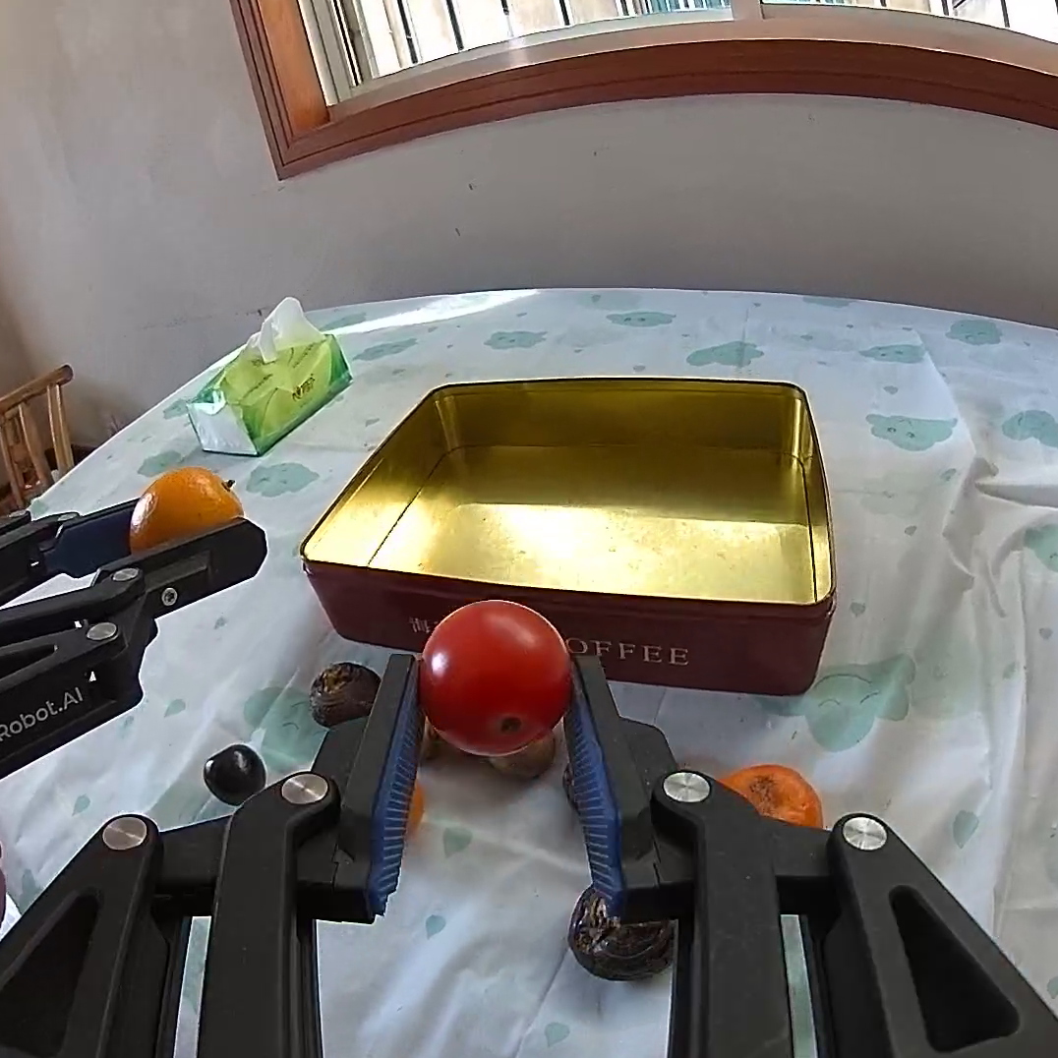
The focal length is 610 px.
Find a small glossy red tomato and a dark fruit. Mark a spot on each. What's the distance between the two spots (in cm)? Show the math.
Small glossy red tomato: at (493, 669), depth ≈ 10.7 cm
Dark fruit: at (623, 953), depth ≈ 13.9 cm
Difference in the image plane ≈ 10.5 cm
Depth difference = 13.9 − 10.7 = 3.2 cm
Straight-line distance = √(difference in the image plane² + depth difference²) = √(10.5² + 3.2²) = 11.0 cm
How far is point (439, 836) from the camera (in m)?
0.202
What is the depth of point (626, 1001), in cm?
13.9
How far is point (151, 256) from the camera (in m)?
1.178
